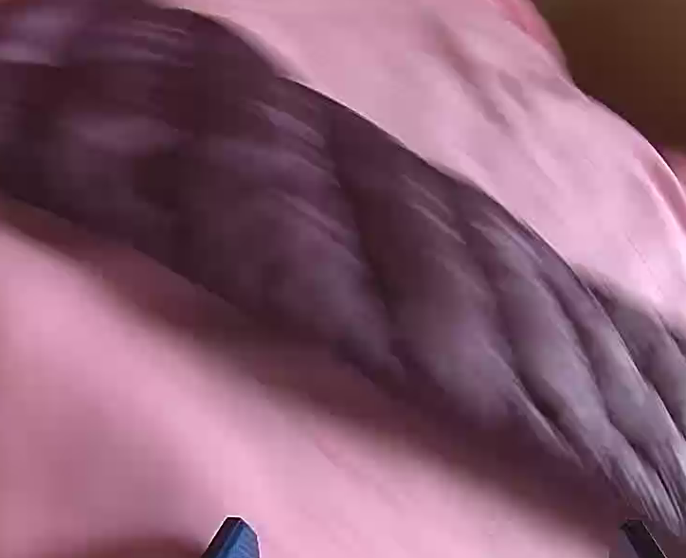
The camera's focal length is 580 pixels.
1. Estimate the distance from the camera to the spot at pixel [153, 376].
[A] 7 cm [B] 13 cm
[B]
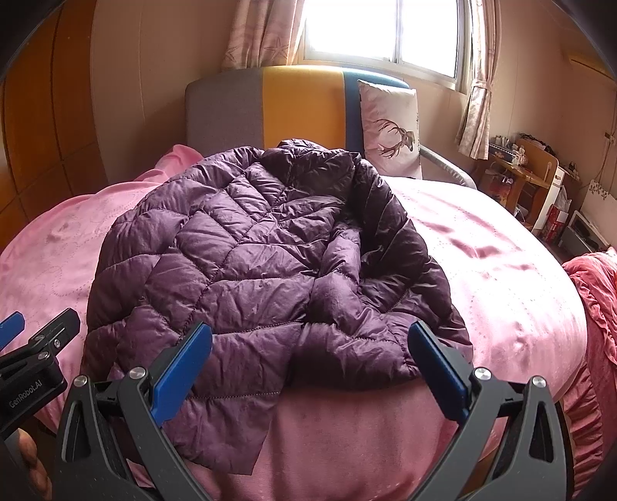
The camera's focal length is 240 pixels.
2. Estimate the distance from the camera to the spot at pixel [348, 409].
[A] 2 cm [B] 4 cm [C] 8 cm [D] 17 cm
[D]
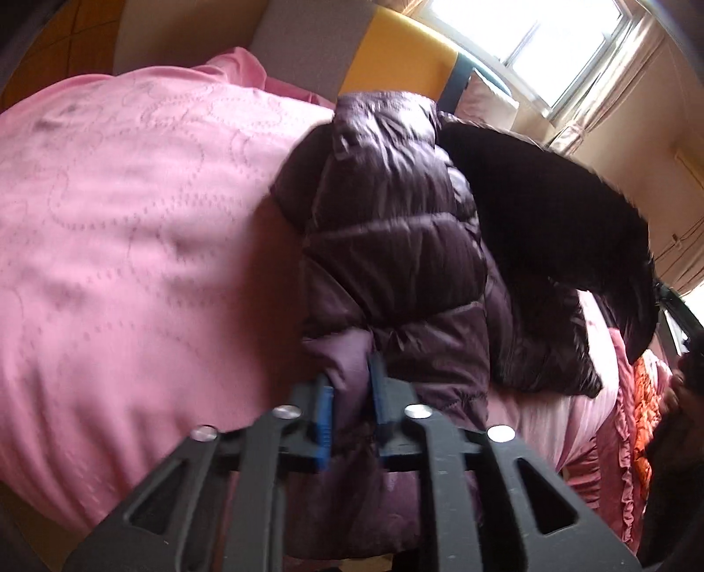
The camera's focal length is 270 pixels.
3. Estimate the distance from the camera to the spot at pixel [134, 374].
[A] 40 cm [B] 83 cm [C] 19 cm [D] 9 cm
[D]
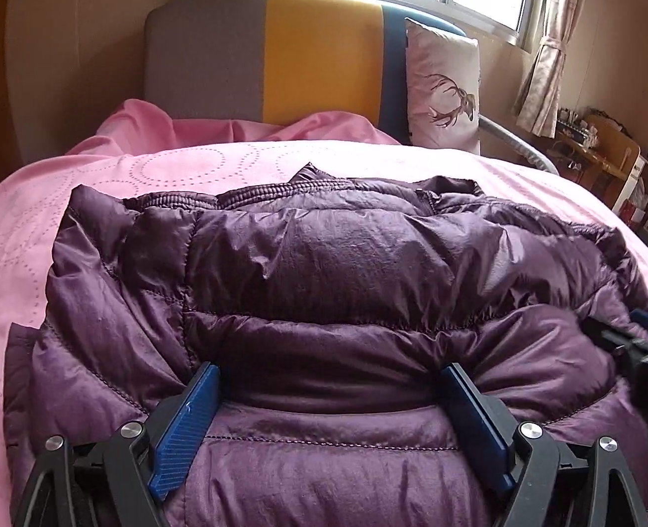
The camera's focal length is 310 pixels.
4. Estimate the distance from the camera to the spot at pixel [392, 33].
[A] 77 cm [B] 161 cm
[A]
